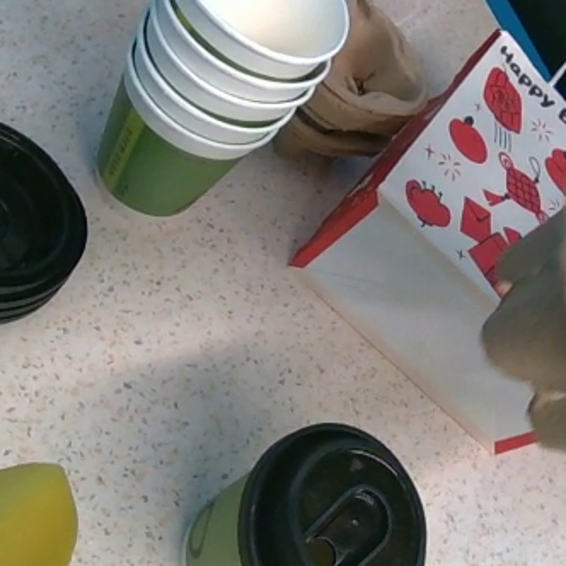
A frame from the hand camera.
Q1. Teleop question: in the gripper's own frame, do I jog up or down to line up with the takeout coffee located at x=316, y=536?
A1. Shift down.

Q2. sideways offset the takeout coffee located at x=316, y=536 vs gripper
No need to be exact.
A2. Estimate: 2 cm to the left.

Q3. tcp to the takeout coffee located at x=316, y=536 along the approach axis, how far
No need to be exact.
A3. About 11 cm, forward only.

